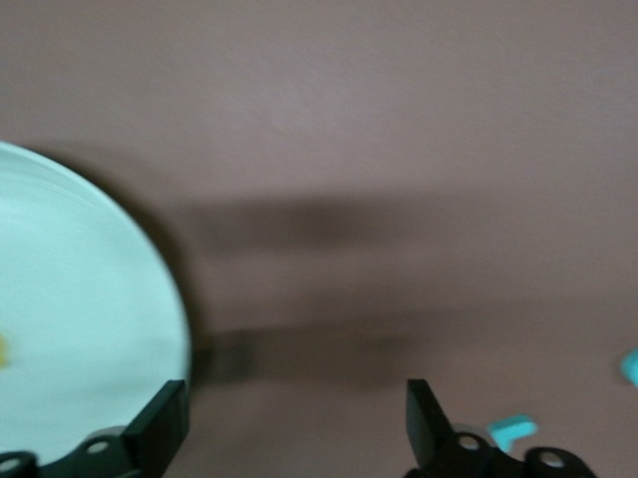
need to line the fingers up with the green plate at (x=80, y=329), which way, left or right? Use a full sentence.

From the hand's current position, the green plate at (x=80, y=329) is to the left.

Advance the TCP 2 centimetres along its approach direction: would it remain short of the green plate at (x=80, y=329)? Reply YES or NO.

YES.

